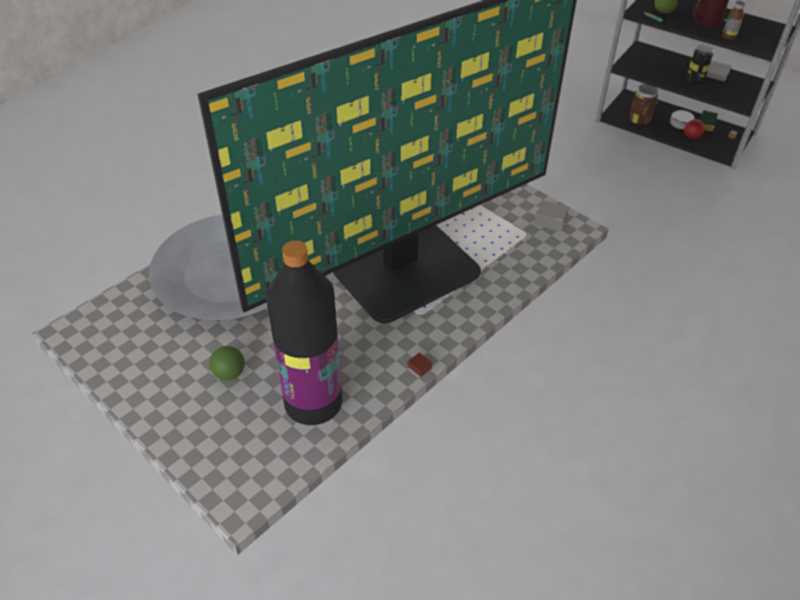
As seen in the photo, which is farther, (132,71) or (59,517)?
(132,71)

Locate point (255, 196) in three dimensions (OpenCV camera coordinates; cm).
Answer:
(-19.4, -13.9, 105.6)

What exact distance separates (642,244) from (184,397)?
1.84 m

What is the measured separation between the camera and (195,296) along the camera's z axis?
1.32 metres

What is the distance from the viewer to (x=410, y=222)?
1281 mm

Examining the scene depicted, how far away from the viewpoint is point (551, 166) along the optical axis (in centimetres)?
288.8

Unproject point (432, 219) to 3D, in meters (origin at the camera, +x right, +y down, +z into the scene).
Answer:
(0.054, -0.134, 1.310)

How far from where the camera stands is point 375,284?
1330 millimetres

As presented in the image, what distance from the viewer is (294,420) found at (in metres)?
1.15

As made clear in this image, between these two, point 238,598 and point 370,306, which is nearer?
point 370,306

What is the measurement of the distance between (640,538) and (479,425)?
1.596ft

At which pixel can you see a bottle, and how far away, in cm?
(305, 338), 100.8 cm

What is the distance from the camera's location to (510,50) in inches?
45.93

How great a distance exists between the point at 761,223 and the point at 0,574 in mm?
2488

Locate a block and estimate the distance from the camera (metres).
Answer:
[420, 364], 1.211 metres

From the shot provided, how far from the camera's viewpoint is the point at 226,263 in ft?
4.51

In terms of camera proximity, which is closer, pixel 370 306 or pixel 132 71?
pixel 370 306

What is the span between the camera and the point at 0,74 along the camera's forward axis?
3.08 metres

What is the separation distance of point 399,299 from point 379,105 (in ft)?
1.15
